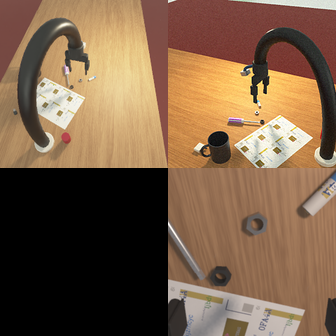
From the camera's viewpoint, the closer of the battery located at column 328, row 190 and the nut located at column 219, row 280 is the battery.
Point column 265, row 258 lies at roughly 0.241 m from the camera.
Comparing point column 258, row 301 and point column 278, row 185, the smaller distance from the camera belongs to point column 278, row 185.
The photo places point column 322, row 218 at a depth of 0.224 m.
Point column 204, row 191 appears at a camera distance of 0.216 m.
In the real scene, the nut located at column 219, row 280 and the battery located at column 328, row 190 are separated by 0.144 m, point to point.
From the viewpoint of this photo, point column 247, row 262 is 0.243 m away.
